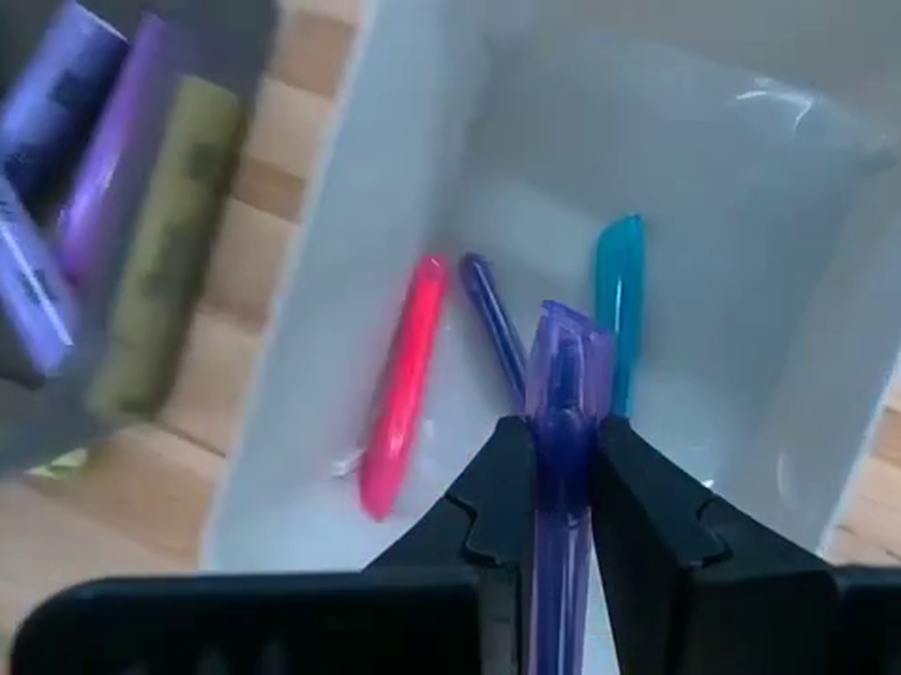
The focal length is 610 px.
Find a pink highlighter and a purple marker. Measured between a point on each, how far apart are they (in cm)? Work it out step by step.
Pink highlighter: at (393, 434), depth ≈ 20.3 cm
Purple marker: at (10, 250), depth ≈ 18.7 cm
Offset across the image ≈ 13.1 cm
Depth offset = 20.3 - 18.7 = 1.6 cm
Distance = √(offset across the image² + depth offset²) = √(13.1² + 1.6²) = 13.2 cm
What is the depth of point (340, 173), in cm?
13.2
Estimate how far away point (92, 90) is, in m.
0.205
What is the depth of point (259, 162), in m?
0.213
